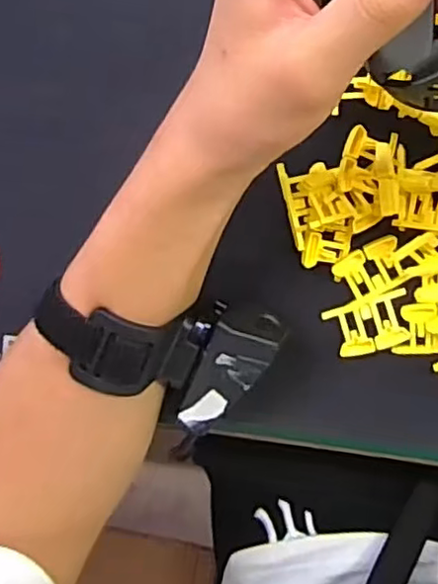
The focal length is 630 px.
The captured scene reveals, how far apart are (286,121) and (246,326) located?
119 mm

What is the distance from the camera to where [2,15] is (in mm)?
355

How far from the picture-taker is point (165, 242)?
26.0 centimetres

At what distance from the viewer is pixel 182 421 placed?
0.324 metres

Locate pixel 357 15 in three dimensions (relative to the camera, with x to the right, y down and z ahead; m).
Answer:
(0.039, -0.079, 0.165)

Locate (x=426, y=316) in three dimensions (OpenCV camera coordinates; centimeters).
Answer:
(10.5, 1.2, 31.3)

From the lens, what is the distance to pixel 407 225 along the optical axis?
301 mm

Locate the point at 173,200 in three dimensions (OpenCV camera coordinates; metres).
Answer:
(-0.017, -0.037, 0.247)

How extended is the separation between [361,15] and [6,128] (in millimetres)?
261

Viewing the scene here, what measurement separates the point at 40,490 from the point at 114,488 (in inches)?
1.45

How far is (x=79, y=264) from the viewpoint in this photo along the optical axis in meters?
0.280

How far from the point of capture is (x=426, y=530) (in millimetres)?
467

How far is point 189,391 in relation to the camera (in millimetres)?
315

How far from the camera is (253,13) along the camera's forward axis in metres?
0.190

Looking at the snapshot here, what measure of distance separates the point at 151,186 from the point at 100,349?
77 millimetres

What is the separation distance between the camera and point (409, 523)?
46.7cm

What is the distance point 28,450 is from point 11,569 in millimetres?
49

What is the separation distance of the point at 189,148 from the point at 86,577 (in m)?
0.905
